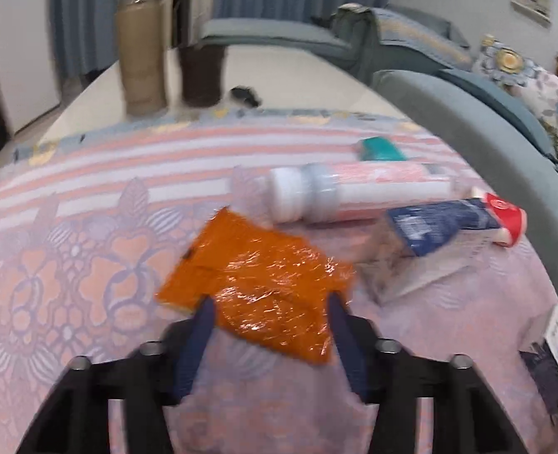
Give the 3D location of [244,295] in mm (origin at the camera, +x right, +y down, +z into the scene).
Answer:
(-20, 39, 141)

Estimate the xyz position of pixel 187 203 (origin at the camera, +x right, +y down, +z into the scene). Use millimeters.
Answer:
(-74, -20, 199)

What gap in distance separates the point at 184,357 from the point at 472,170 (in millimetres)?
452

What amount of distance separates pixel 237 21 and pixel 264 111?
143.4cm

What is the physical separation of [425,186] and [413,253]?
0.090 metres

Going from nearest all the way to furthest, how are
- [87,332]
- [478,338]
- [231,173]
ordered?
1. [87,332]
2. [478,338]
3. [231,173]

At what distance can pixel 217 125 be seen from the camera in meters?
0.291

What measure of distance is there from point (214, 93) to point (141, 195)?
215 mm

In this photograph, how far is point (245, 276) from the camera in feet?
0.486

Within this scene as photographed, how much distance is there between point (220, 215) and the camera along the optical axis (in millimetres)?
179

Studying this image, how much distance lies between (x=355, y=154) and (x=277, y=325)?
22.3 centimetres

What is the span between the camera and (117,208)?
0.609ft

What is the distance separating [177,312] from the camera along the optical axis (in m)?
0.140

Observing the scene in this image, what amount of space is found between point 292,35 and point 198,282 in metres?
1.185

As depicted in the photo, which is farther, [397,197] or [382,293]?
[397,197]

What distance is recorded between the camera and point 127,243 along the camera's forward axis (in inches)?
6.49

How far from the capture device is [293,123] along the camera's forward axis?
0.317 metres

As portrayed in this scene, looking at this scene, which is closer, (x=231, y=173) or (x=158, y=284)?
(x=158, y=284)

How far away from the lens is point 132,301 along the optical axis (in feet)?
0.453

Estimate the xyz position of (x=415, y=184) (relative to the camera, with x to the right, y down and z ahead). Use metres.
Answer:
(0.111, -0.035, 0.185)

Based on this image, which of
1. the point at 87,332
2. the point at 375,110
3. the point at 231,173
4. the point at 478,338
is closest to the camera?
the point at 87,332

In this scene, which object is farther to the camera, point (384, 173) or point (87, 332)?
point (384, 173)

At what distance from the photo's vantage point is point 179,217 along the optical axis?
0.188 m
